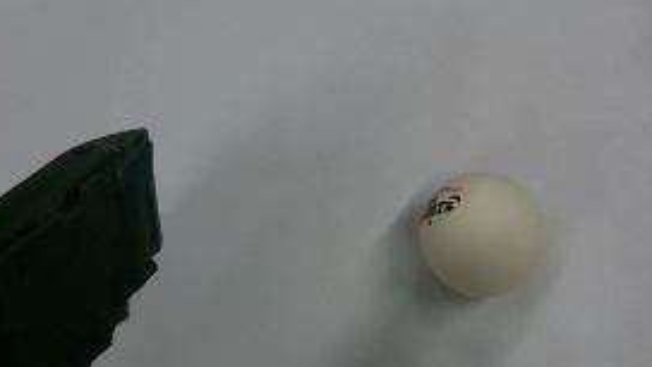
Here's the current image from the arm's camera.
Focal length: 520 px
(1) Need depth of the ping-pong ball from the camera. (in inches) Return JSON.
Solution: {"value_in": 6.1}
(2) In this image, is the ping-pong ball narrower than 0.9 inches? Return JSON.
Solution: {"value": false}
